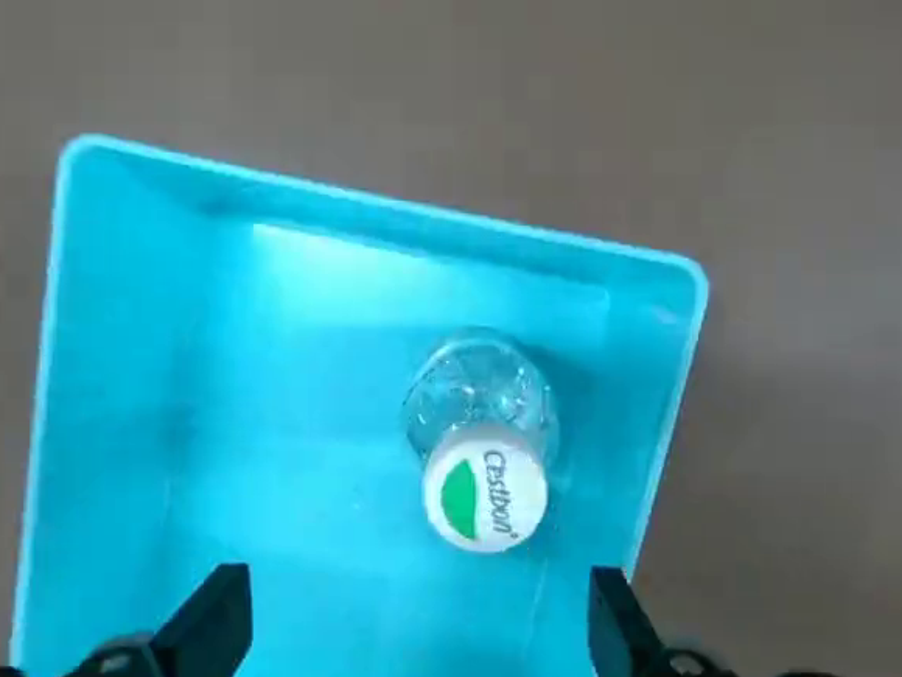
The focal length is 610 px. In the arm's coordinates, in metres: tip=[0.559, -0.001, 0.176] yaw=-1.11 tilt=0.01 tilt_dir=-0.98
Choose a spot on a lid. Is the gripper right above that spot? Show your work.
Lid: at (485, 478)
Going straight down, the gripper lands at: (442, 433)
Offset right in the picture ≈ 0.016 m
Offset up in the picture ≈ 0.028 m (measured in the arm's xy plane; from this camera angle, the point appears below the landing spot)
Picture right, in the arm's axes = (cos(yaw), sin(yaw)) = (cos(-1.11), sin(-1.11)) = (0.445, -0.896)
Picture up, in the arm's axes = (-sin(yaw), cos(yaw)) = (0.896, 0.445)
Move = offset right * picture right + offset up * picture up = 0.016 * (0.445, -0.896) + 0.028 * (0.896, 0.445) = (0.032, -0.002) m
Goal = tip + move = (0.559, -0.001) + (0.032, -0.002) = (0.591, -0.003) m
Distance to move = sqrt(0.032^2 + (-0.002)^2) = 0.032 m
Lined up (within 0.02 m)? 0.032 >= 0.02, so no
